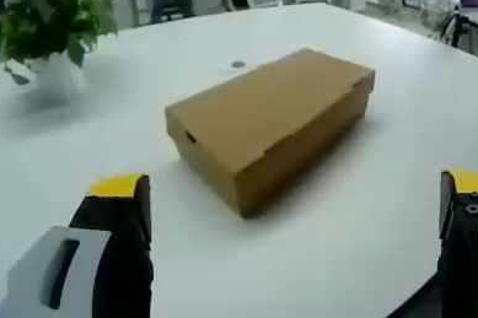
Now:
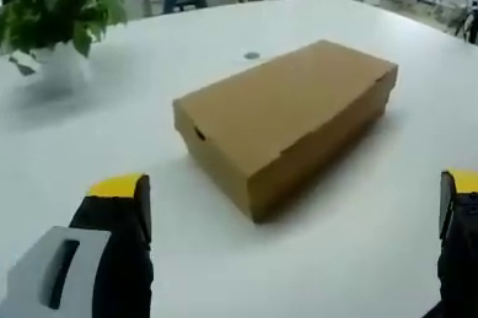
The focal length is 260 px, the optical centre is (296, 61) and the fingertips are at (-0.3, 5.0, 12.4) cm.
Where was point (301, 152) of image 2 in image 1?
[282, 154]
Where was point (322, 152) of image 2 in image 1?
[300, 154]
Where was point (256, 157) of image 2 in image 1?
[241, 156]
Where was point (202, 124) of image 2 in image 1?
[192, 128]
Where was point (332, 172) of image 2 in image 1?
[314, 172]
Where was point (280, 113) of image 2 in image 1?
[264, 117]
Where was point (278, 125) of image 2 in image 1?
[261, 128]
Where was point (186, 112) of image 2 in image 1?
[177, 118]
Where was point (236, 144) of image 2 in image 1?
[223, 145]
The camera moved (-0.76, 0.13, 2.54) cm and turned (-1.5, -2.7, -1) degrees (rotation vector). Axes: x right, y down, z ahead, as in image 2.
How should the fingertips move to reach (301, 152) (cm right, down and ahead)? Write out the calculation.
Match in image 1: (282, 154)
Lens distortion: small
Corrected for the turn = (282, 154) rotated by (1.5, 2.7, 1) degrees = (293, 146)
Shift in x = 293 - 301 = -8 px, too small to triangulate
Depth ≈ 25.4 cm
Right of the camera ≈ 0.6 cm
Down from the camera ≈ 9.3 cm
Offset = (right, down, depth) - fingertips = (0.6, 9.3, 25.4) - (-0.3, 5.0, 12.4) = (0.9, 4.3, 13.0) cm
If I closed now, would that point be between the fingertips? no
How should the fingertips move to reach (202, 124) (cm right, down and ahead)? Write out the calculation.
Match in image 1: (192, 128)
Lens distortion: too large to triangulate
Depth ≈ 25.5 cm
Right of the camera ≈ -9.9 cm
Down from the camera ≈ 6.6 cm
Offset = (right, down, depth) - fingertips = (-9.9, 6.6, 25.5) - (-0.3, 5.0, 12.4) = (-9.6, 1.6, 13.1) cm
If I closed now, would that point be between the fingertips? no
